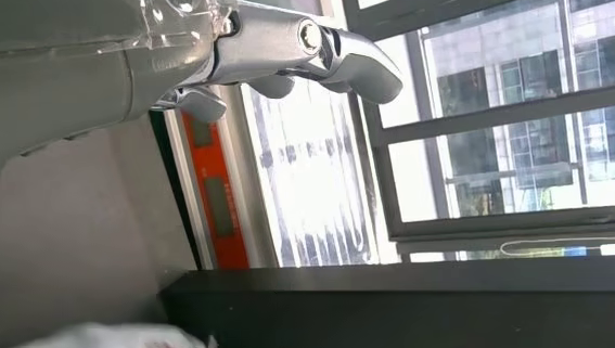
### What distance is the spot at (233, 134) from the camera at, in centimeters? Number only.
39.0

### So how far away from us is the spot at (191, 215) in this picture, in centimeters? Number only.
39.6

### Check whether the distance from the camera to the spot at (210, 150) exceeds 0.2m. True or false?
true

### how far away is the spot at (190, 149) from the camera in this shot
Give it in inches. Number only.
15.8

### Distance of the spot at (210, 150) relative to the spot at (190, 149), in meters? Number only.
0.018

